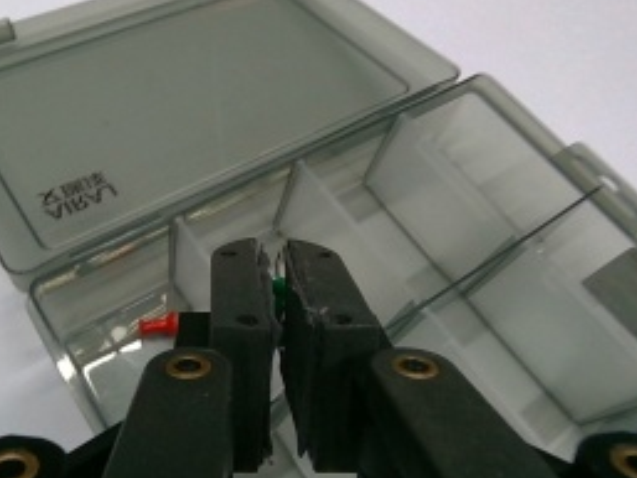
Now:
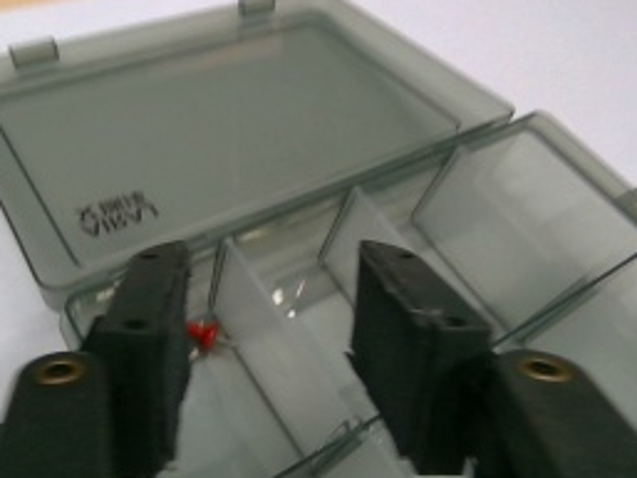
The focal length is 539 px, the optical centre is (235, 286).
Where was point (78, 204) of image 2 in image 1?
[41, 188]
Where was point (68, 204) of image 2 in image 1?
[31, 188]
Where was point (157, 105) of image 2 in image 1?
[115, 81]
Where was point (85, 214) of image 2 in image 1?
[48, 197]
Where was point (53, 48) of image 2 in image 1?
[9, 30]
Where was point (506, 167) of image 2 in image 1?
[453, 128]
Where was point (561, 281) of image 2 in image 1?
[494, 239]
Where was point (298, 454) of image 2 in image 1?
hidden
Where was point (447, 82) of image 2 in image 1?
[398, 44]
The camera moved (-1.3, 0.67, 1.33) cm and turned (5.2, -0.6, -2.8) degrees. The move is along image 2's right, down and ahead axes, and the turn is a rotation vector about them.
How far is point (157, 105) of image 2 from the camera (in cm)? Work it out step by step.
Same point in image 1: (115, 81)
Lens distortion: small
Without the rotation = (115, 81) rotated by (-5.2, 0.6, 2.8) degrees = (133, 130)
Parallax in y = 130 - 105 = 25 px
Pixels from centre = 130 - 286 = -156 px
Depth = (focal length * move down - pixels from centre * move ahead) / parallax = (539 * 0.67 - (-156) * 1.33) / 25 = (361.13 - (-207.48)) / 25 = 568.61 / 25 = 22.7 cm
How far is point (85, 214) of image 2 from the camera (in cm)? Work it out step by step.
Same point in image 1: (48, 197)
Lens distortion: small
Without the rotation = (48, 197) rotated by (-5.2, 0.6, 2.8) degrees = (60, 238)
Parallax in x = 60 - 85 = -25 px
Pixels from centre = 60 - 235 = -175 px
Depth = (focal length * move right - pixels from centre * move ahead) / parallax = (539 * (-1.3) - (-175) * 1.33) / (-25) = (-700.7 - (-232.75)) / (-25) = -467.95 / (-25) = 18.7 cm
